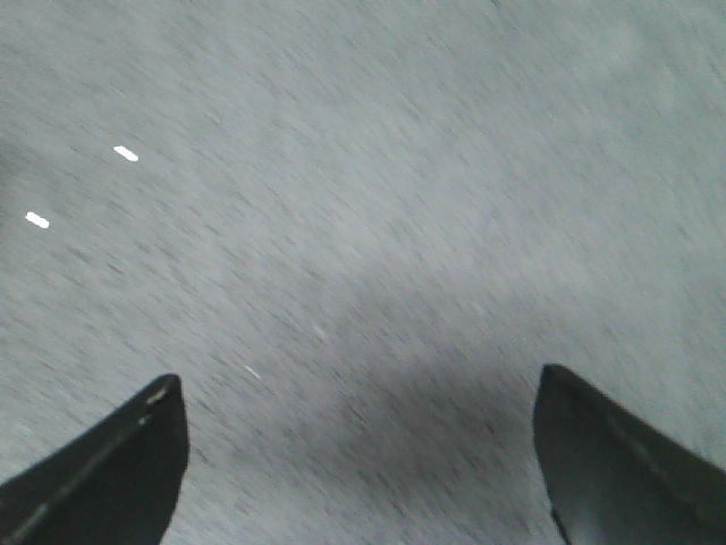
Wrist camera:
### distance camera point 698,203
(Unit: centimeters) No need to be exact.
Depth: 35 cm.

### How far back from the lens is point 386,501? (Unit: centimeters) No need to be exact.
About 26 cm.

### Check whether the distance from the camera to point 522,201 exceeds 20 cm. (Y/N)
Y

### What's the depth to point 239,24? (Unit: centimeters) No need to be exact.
It's roughly 34 cm from the lens.

